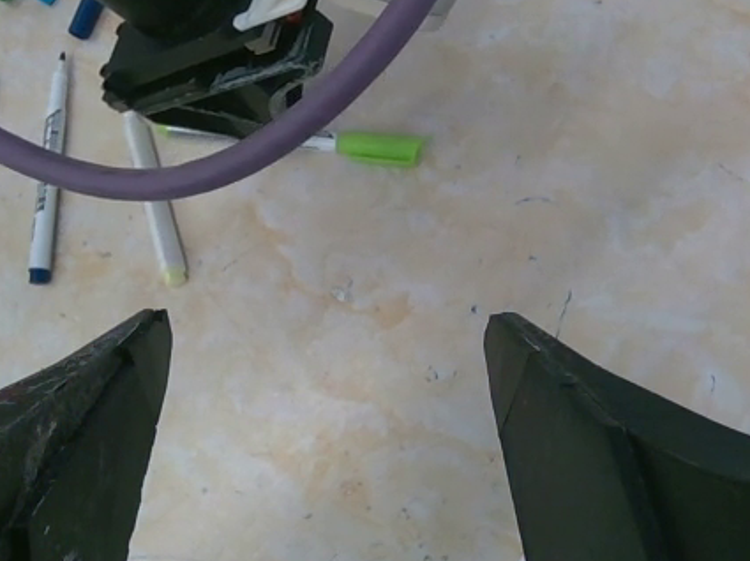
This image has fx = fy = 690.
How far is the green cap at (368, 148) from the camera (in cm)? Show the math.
Actual size ≈ 4.2 cm
Opposite edges: (335, 147), (420, 151)
Apparent size = √((420 − 335)² + (151 − 147)²) = 85 px
Distance from the camera = focal length × actual size ÷ apparent size = 690 × 4.2 ÷ 85 = 34.1 cm
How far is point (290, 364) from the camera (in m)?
0.33
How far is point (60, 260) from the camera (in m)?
0.37
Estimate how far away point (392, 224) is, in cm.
33.5
